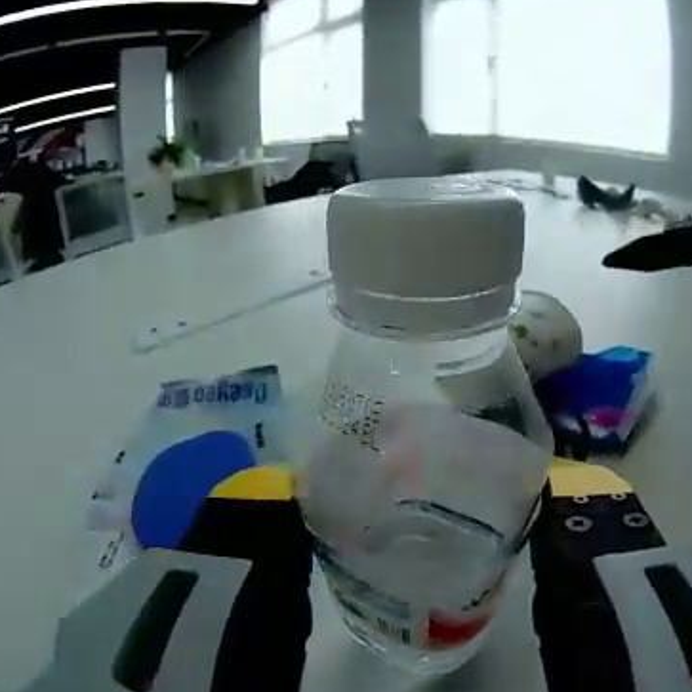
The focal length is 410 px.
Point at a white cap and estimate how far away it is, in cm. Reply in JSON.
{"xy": [422, 248], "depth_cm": 5.9}
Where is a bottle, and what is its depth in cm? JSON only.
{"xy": [422, 471], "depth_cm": 6.2}
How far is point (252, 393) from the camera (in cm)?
26.8
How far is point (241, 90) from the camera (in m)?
4.316
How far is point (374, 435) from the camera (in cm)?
6.5
